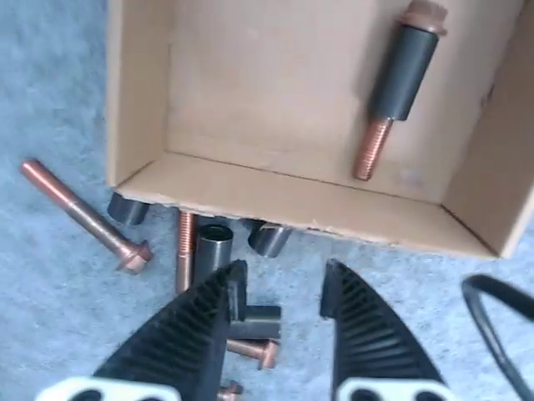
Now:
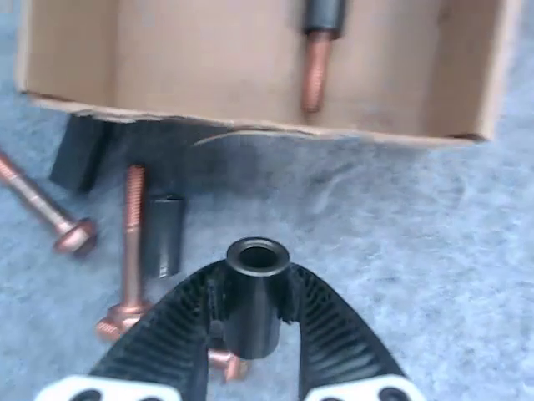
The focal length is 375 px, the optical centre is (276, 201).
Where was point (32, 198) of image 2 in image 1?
[90, 224]
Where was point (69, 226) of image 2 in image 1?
[128, 251]
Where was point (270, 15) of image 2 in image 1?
[333, 76]
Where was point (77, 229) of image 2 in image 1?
[136, 256]
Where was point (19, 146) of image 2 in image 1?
[70, 169]
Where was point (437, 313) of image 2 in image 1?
[430, 329]
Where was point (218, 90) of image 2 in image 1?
[272, 143]
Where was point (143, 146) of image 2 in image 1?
hidden
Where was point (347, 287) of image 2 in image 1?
hidden
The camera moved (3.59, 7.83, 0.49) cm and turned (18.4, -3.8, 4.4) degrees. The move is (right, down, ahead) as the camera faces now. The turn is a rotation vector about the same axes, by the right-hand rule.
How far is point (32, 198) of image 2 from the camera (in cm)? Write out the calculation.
Same point in image 1: (90, 224)
Lens distortion: small
Without the rotation = (90, 224) rotated by (-18.4, 3.8, -4.4) degrees = (114, 364)
Parallax in y = 364 − 198 = 166 px
Pixels from centre = 364 − 201 = 163 px
Depth = (focal length × move down − pixels from centre × move ahead) / parallax = (375 × 7.83 − 163 × 0.49) / 166 = (2936.25 − 79.87) / 166 = 2856.38 / 166 = 17.2 cm
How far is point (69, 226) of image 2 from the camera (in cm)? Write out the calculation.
Same point in image 1: (128, 251)
Lens distortion: small
Without the rotation = (128, 251) rotated by (-18.4, 3.8, -4.4) degrees = (152, 393)
Parallax in y = 393 − 226 = 167 px
Pixels from centre = 393 − 201 = 192 px
Depth = (focal length × move down − pixels from centre × move ahead) / parallax = (375 × 7.83 − 192 × 0.49) / 167 = (2936.25 − 94.08) / 167 = 2842.17 / 167 = 17.0 cm
